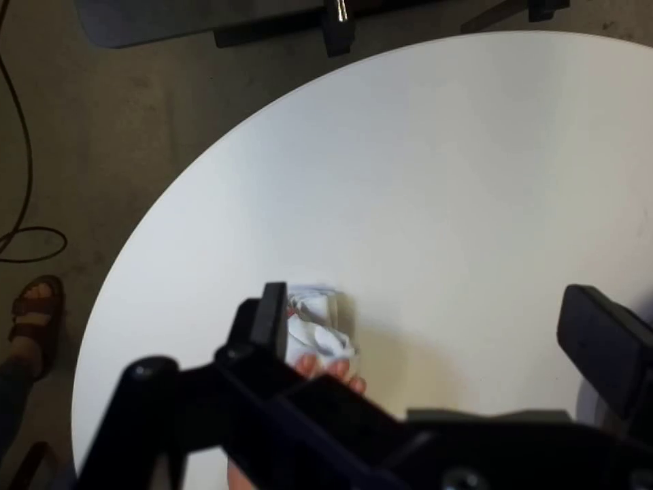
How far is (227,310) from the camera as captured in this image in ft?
1.702

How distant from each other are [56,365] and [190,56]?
3.355ft

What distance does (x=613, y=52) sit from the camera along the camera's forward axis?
0.447 metres

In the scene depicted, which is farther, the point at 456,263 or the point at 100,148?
the point at 100,148

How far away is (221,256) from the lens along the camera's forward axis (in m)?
0.504

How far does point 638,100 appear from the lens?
0.460 meters

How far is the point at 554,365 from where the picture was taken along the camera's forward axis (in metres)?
0.539

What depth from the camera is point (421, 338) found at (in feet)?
1.730

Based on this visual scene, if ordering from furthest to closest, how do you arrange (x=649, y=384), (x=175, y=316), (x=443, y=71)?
1. (x=175, y=316)
2. (x=443, y=71)
3. (x=649, y=384)

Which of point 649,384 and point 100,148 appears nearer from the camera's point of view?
point 649,384

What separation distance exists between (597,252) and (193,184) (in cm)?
40.8

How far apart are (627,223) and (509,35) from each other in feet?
0.721

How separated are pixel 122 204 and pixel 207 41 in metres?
0.505

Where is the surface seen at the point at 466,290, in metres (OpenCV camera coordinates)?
(0.144, 0.047, 0.512)

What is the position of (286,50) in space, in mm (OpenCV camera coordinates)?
(-104, -506, 1302)

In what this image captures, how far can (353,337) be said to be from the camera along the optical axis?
1.724 ft

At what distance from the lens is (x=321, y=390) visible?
0.094 m

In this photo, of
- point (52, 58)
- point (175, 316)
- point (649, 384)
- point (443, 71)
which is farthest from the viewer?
point (52, 58)

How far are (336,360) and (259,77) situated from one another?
39.60 inches

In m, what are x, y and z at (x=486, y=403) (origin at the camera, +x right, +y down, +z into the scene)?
(0.177, 0.176, 0.551)

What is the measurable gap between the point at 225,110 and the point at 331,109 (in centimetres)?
95.1

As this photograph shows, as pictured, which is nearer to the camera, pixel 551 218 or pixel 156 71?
pixel 551 218

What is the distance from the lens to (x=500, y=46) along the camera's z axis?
44.5 cm
